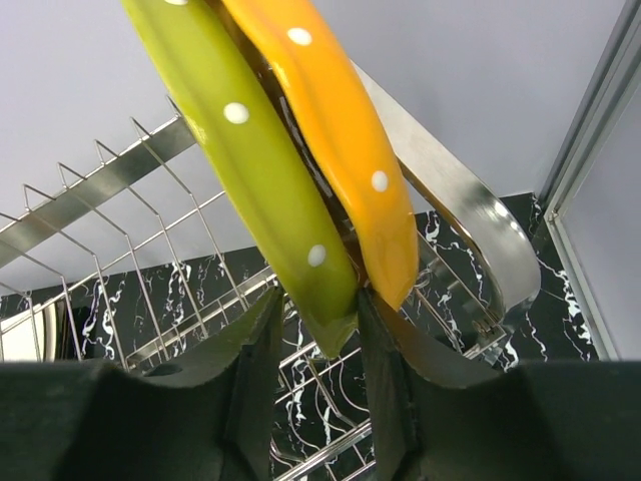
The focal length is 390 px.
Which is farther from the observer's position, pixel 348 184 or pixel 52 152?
pixel 52 152

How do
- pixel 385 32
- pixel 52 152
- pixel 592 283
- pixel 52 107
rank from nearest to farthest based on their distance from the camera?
pixel 385 32 → pixel 52 107 → pixel 52 152 → pixel 592 283

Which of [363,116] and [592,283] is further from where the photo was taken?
[592,283]

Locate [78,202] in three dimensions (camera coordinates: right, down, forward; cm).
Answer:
(-19.2, -3.3, 30.4)

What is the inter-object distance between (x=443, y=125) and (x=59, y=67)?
0.38 m

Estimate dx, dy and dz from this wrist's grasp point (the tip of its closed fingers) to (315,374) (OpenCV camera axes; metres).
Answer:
(-0.010, 0.159, 0.392)

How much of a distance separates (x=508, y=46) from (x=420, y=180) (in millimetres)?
294

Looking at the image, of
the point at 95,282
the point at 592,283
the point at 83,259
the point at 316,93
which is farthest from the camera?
the point at 95,282

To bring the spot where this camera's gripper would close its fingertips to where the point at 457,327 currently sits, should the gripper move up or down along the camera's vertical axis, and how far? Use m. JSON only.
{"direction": "down", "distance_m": 0.093}

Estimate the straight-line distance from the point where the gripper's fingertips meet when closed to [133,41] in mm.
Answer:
300

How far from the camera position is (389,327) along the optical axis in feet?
0.33

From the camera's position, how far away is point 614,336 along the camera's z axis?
47.9cm

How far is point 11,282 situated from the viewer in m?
0.71

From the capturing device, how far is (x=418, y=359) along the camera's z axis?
0.08m

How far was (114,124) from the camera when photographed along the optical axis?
40.0 centimetres

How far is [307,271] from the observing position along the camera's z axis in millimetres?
117

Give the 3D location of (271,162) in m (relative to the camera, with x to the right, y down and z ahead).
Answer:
(-0.014, -0.022, 0.107)

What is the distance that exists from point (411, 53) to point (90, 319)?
2.199ft

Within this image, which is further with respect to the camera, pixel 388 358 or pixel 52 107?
pixel 52 107

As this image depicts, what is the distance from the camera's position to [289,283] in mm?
116

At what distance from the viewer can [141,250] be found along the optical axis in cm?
65.5

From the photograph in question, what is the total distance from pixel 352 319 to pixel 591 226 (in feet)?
1.61

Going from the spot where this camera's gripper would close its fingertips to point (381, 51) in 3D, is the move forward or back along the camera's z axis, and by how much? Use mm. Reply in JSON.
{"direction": "forward", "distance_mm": 206}

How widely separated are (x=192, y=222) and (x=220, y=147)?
51.6 centimetres

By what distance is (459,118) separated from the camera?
44.1cm

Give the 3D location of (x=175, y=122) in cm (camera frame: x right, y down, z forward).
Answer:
(-10.6, -8.7, 27.8)

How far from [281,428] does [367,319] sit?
481mm
